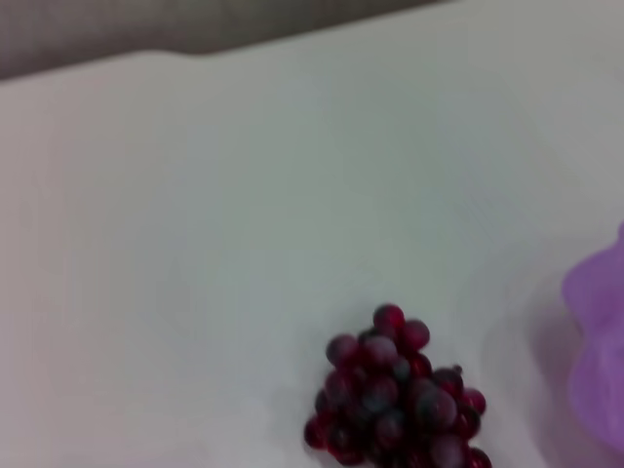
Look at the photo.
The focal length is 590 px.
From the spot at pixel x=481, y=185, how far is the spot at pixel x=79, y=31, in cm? 36.0
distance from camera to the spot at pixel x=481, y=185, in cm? 44.6
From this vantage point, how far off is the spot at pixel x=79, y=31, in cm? 51.6
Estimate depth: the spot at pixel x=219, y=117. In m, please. 0.480
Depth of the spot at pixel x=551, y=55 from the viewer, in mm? 545
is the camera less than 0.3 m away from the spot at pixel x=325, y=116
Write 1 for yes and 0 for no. 0
